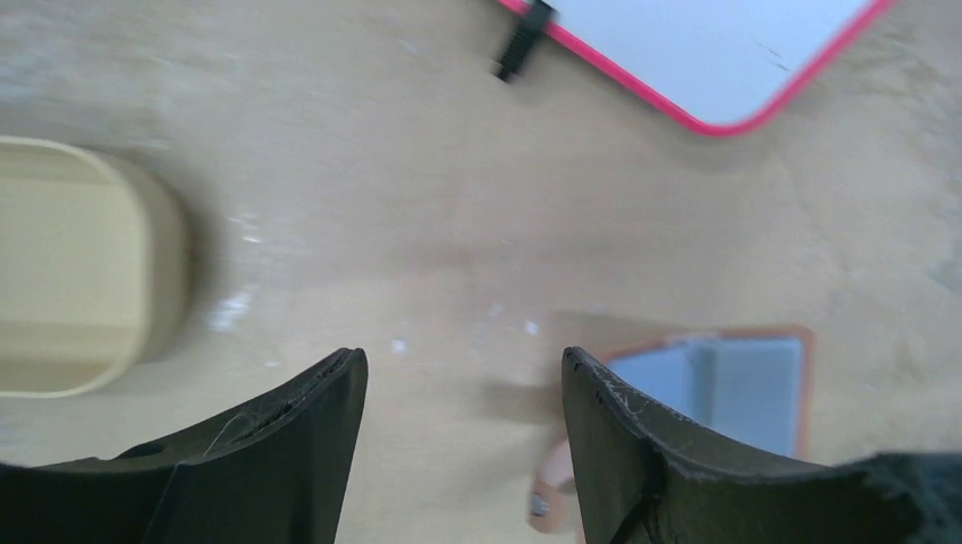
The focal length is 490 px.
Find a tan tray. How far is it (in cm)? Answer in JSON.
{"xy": [91, 220], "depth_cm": 23.0}
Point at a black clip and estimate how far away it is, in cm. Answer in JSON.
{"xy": [529, 31], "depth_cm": 21.8}
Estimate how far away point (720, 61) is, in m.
0.21
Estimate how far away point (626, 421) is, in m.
0.09
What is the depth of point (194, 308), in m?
0.24
